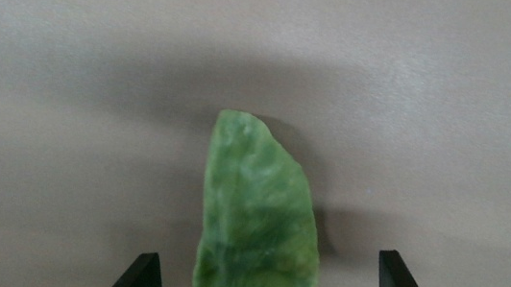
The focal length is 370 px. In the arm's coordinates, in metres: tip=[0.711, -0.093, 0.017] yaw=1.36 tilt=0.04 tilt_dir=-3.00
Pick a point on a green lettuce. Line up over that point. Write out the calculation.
Green lettuce: pixel (255, 275)
Going straight down, the gripper lands at: (270, 255)
Gap right in the image ≈ -0.006 m
Gap up in the image ≈ -0.009 m
Image right, in the arm's axes = (cos(yaw), sin(yaw)) = (cos(1.36), sin(1.36)) = (0.209, 0.978)
Image up, in the arm's axes = (-sin(yaw), cos(yaw)) = (-0.978, 0.209)
Move = gap right × image right + gap up × image up = -0.006 × (0.209, 0.978) + (-0.009) × (-0.978, 0.209) = (0.008, -0.008) m
New position = tip + move = (0.711, -0.093) + (0.008, -0.008) = (0.719, -0.101) m
Distance to move = √(0.008² + (-0.008)²) = 0.011 m
Lined up before the move (within 0.02 m)? 0.011 < 0.02, so yes
